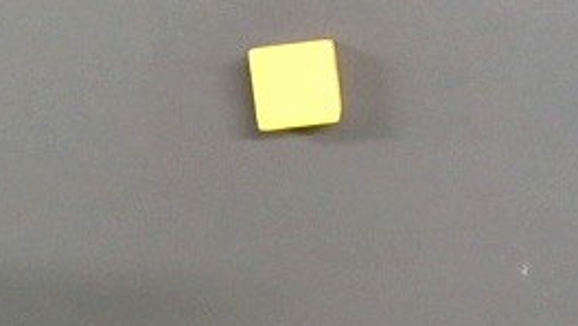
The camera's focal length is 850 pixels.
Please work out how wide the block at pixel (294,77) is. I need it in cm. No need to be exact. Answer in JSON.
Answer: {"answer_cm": 5}
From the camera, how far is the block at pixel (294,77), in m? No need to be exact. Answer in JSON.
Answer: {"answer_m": 0.51}
